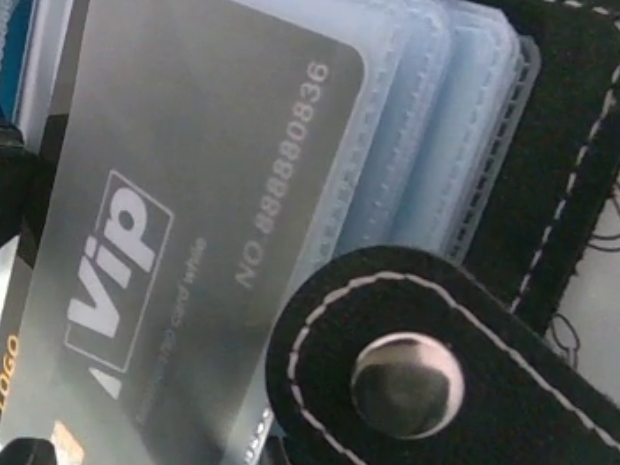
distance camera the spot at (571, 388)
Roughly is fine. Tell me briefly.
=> It's about 76 millimeters away.
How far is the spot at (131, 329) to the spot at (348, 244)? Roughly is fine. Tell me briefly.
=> Around 36 millimeters.
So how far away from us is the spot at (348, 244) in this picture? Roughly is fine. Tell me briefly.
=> 92 millimeters from the camera.
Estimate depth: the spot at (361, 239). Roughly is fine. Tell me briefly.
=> Close to 92 millimeters.
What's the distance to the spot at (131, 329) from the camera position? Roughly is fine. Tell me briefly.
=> About 108 millimeters.
